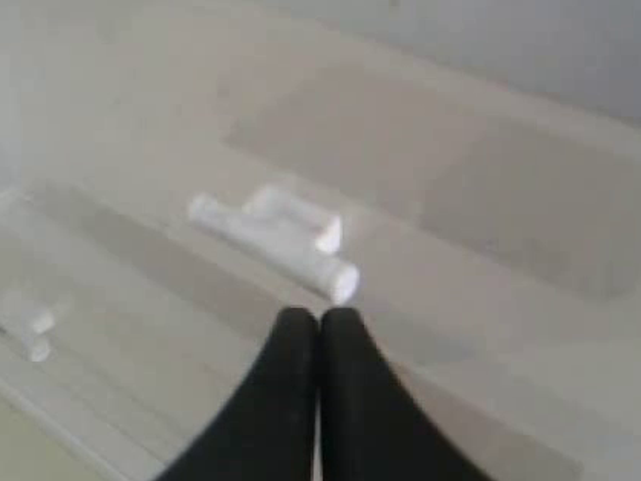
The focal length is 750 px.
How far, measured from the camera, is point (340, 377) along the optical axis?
3.74 inches

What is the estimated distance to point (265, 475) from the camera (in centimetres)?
7.5

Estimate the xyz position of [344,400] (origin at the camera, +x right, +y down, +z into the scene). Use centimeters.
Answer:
(0.3, 1.8, 9.0)

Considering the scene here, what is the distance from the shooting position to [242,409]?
88mm

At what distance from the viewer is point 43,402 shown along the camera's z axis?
30.4cm

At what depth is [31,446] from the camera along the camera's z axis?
29.0 cm

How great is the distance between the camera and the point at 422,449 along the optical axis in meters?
0.080

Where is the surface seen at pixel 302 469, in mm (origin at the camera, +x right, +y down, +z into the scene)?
(-2, 22, 77)

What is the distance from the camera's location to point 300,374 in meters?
0.095

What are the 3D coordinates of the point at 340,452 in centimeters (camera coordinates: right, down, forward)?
(0.2, 2.3, 8.8)

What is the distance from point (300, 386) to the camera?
0.093 m

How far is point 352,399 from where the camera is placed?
90mm
